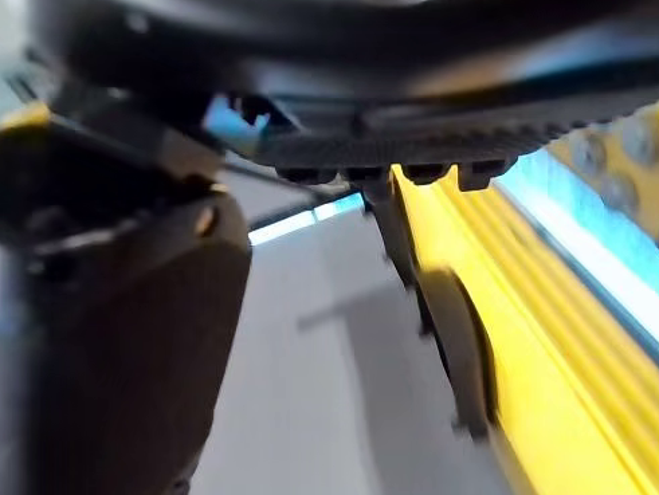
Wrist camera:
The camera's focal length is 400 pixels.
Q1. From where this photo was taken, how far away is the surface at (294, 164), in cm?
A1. approximately 7.5 cm

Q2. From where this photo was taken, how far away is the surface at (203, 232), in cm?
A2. approximately 7.1 cm

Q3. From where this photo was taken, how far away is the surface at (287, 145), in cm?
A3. approximately 6.8 cm

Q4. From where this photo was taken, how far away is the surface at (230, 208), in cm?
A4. approximately 7.8 cm

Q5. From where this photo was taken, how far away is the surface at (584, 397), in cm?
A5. approximately 21.0 cm

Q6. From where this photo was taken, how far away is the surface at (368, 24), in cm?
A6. approximately 4.6 cm

